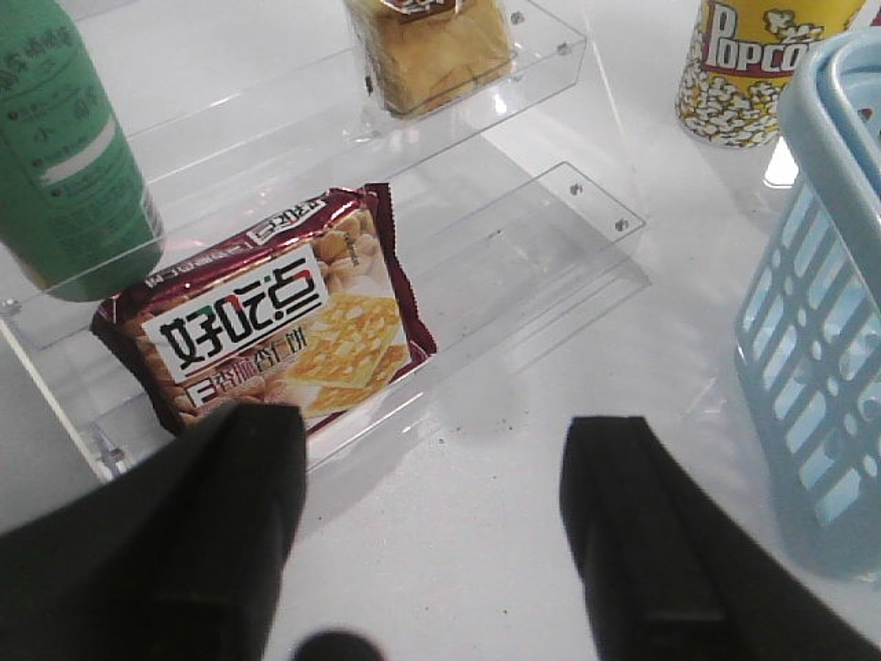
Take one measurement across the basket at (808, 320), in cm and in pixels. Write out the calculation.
Real span ≈ 24.6 cm
Edges: (808, 57), (808, 559)
Span in the image = 559 - 57 = 502 px
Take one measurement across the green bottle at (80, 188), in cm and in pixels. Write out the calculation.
Real span ≈ 11.0 cm
Edges: (80, 36), (80, 299)
Span in the image = 299 - 36 = 263 px
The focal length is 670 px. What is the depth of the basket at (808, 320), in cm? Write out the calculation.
Depth = focal length * real span / span in the image = 670 * 24.6 / 502 = 32.8 cm
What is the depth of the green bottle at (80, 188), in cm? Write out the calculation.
Depth = focal length * real span / span in the image = 670 * 11.0 / 263 = 28.0 cm
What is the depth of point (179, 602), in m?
0.07
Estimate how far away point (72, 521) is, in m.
0.08
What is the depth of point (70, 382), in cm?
40.7
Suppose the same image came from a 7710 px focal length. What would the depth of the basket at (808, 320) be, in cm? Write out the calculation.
Depth = focal length * real span / span in the image = 7710 * 24.6 / 502 = 377.8 cm
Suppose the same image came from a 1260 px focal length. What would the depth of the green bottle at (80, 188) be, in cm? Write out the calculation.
Depth = focal length * real span / span in the image = 1260 * 11.0 / 263 = 52.7 cm
